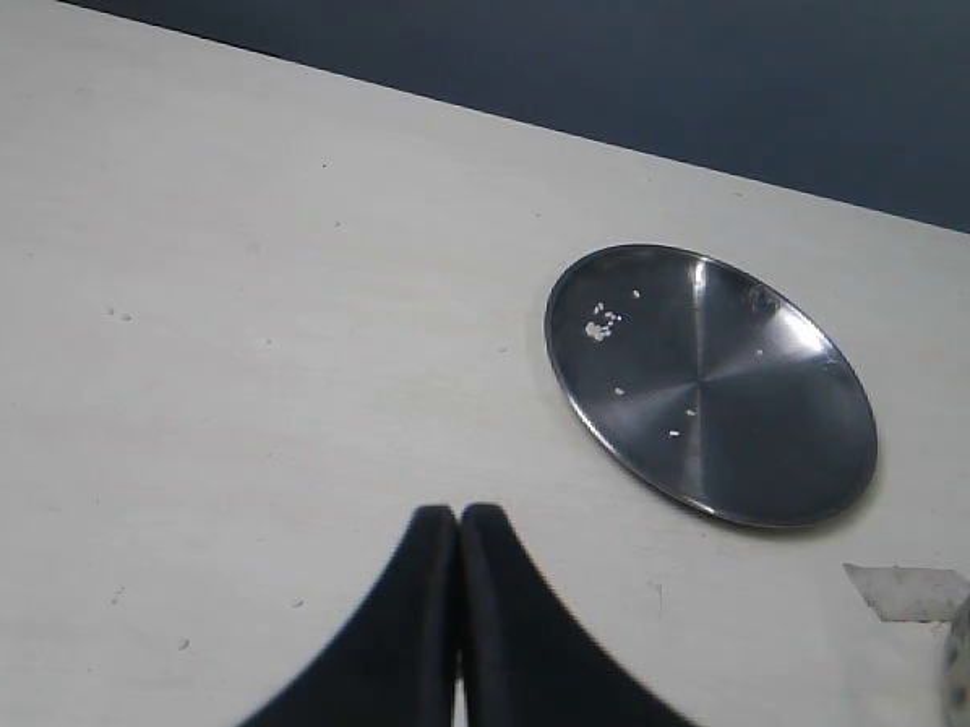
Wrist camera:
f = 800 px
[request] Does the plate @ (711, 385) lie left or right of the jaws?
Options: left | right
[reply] right
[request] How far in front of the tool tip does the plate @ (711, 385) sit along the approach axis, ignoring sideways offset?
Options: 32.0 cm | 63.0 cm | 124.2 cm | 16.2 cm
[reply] 32.0 cm
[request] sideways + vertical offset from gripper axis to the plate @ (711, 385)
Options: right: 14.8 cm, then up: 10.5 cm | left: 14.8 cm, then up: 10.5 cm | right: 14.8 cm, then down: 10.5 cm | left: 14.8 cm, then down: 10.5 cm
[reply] right: 14.8 cm, then down: 10.5 cm
